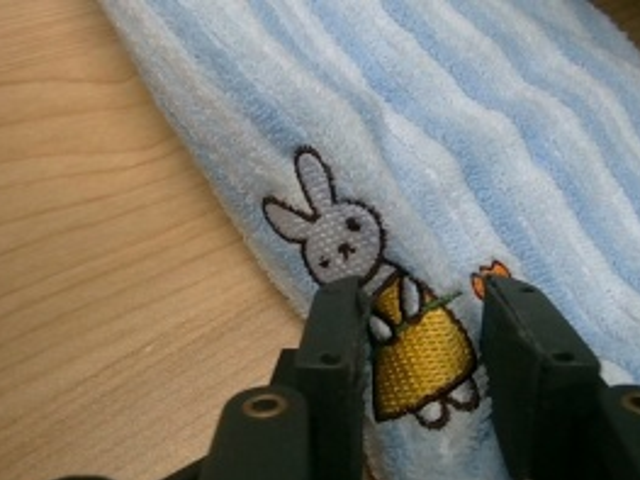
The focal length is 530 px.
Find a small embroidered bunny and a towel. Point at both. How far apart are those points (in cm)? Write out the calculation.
Small embroidered bunny: pixel (424, 359), depth ≈ 9.0 cm
Towel: pixel (436, 142), depth ≈ 11.5 cm
Offset across the image ≈ 4.4 cm
Depth offset = 11.5 − 9.0 = 2.5 cm
Total distance = √(offset across the image² + depth offset²) = √(4.4² + 2.5²) = 5.1 cm
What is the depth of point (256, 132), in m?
0.101
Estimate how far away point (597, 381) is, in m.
0.073
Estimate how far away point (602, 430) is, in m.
0.069
